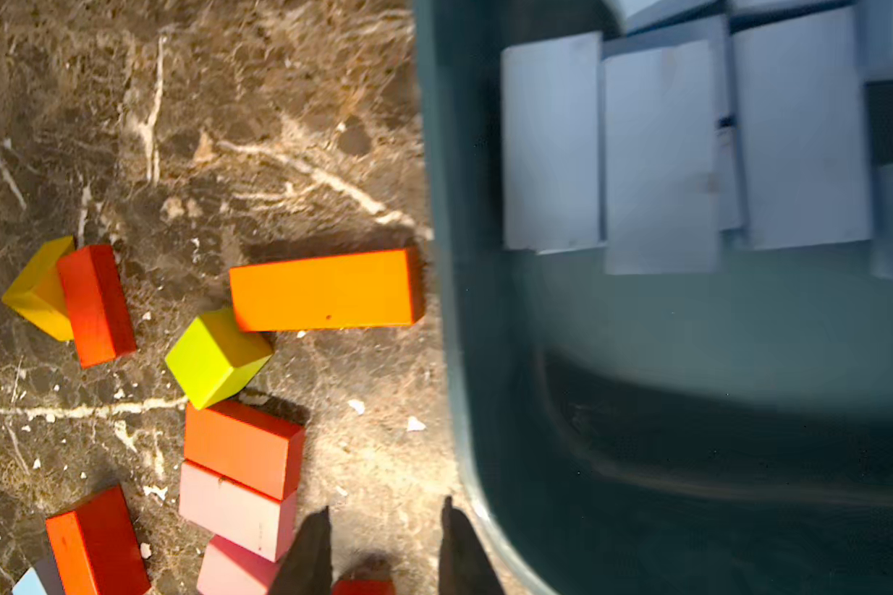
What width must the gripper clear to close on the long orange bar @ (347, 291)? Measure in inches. 1.1 inches.
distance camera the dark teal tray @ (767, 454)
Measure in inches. 6.3 inches.
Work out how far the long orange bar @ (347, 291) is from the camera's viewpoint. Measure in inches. 8.1 inches.
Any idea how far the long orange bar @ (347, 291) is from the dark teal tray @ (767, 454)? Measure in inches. 6.1 inches.
